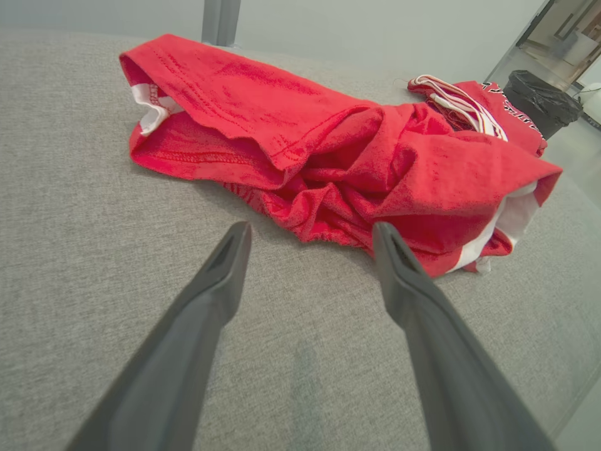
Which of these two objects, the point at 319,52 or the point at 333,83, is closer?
the point at 333,83

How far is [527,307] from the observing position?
24.6cm

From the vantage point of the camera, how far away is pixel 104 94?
0.721ft

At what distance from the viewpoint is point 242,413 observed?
0.451 feet

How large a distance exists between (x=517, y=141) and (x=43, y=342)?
1.606ft

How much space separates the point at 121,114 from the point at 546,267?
387 millimetres

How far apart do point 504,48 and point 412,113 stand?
115.7cm

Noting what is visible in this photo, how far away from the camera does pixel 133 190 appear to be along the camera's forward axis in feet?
0.583

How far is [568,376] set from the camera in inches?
9.25

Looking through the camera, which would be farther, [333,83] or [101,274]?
[333,83]

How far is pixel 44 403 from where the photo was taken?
4.51 inches

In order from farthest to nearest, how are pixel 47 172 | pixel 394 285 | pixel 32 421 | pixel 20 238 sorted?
pixel 47 172 > pixel 20 238 > pixel 32 421 > pixel 394 285

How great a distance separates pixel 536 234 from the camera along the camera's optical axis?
0.311m

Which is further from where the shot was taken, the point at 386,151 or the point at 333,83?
the point at 333,83

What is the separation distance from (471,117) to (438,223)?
266 millimetres

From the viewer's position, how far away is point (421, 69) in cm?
92.8

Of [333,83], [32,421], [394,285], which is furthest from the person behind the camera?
[333,83]

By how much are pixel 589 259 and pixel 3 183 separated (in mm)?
512

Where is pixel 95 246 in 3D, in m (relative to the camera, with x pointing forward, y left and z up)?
(0.153, 0.103, -0.011)

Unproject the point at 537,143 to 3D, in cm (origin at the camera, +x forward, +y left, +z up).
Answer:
(39.6, -31.7, 11.0)

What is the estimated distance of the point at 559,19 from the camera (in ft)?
12.406

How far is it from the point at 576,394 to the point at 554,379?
0.102ft

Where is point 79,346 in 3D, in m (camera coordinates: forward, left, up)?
(0.128, 0.094, -0.051)
